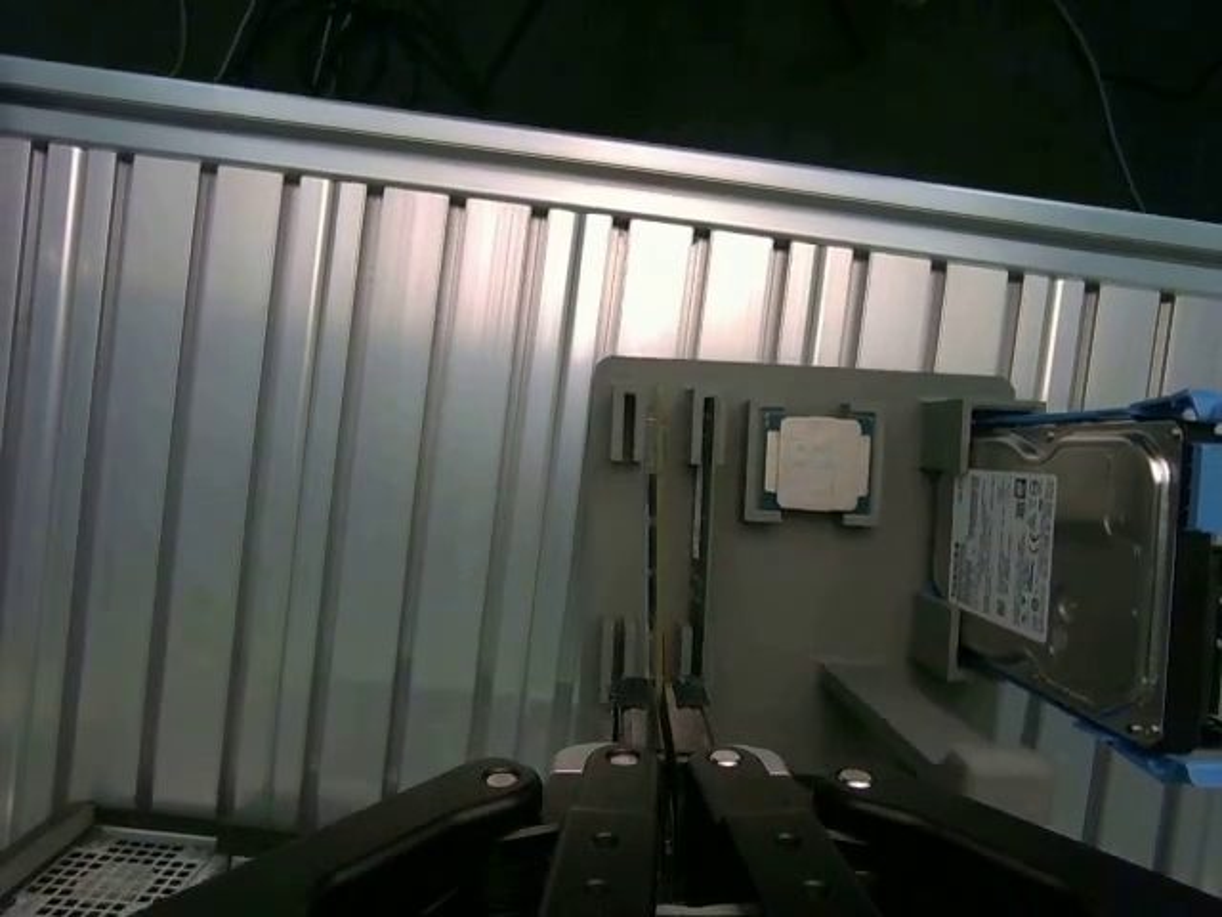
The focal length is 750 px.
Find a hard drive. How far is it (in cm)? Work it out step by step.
Position in the image: (1075, 568)
Opposite edges: (1076, 421), (1076, 715)
Span in pixels = 715 - 421 = 294 px
Real span ≈ 10.2 cm
Depth = focal length · real span / span in pixels = 750 · 10.2 / 294 = 26.0 cm
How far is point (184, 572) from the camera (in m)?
0.36
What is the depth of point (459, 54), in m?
1.18
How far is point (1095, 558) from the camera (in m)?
0.25
